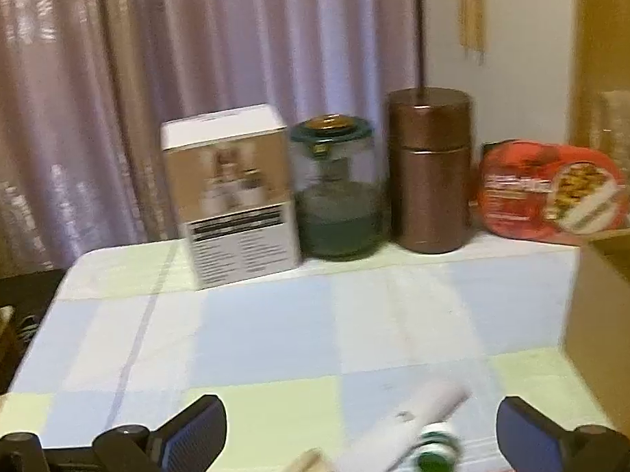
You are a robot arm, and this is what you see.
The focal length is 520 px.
Which wording, closer to or farther from, turns 'the white remote is ___ the lens than the brown canister' into an incorrect statement? Farther from
Which way should the brown canister be pushed to move it toward the middle of the photo, right or left? Left
Which side of the photo, top or bottom, should a crop start from so that the brown canister disappears before the white remote? Top
